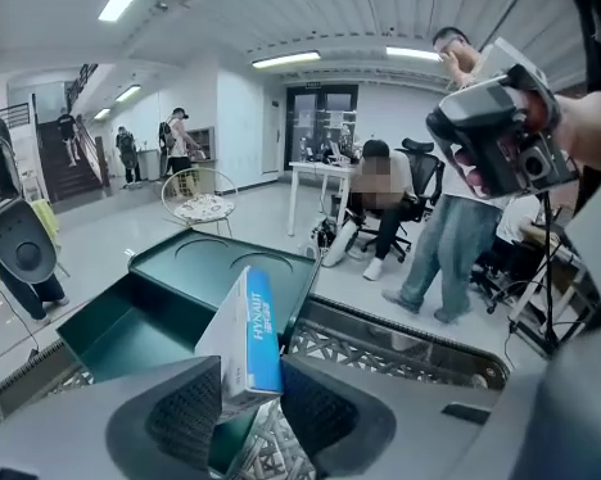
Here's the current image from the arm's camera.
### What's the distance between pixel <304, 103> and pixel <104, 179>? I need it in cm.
About 541.4 centimeters

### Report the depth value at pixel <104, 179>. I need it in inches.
About 121.8 inches

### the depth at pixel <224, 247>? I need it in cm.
About 28.7 centimeters

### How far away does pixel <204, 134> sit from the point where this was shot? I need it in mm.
About 3058 millimeters

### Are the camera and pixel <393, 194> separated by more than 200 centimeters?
No

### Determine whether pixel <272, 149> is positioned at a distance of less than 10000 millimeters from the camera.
Yes

